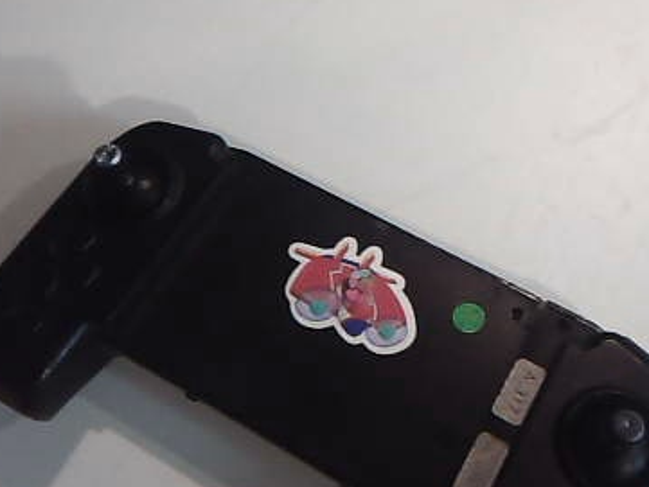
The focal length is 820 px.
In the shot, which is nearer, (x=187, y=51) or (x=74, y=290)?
(x=74, y=290)

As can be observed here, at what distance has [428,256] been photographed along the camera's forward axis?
0.27 metres

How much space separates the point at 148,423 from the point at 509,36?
0.20 metres

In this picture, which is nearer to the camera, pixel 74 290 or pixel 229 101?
pixel 74 290

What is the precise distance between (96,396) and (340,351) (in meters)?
0.10

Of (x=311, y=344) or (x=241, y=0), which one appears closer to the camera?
(x=311, y=344)

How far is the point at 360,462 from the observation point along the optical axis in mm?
242

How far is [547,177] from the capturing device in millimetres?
292

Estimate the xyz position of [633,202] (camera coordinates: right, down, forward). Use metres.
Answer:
(0.110, -0.015, 0.282)

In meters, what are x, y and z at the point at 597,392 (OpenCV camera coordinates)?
(0.077, 0.042, 0.227)

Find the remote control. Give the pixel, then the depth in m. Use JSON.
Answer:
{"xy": [335, 347], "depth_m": 0.256}

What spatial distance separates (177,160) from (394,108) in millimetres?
86

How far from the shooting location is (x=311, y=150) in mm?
313

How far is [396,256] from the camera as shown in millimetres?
266

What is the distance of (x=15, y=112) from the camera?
0.34m

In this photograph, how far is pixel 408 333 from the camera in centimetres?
25.4

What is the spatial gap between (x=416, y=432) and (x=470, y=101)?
0.13 meters

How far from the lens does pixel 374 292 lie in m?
0.26
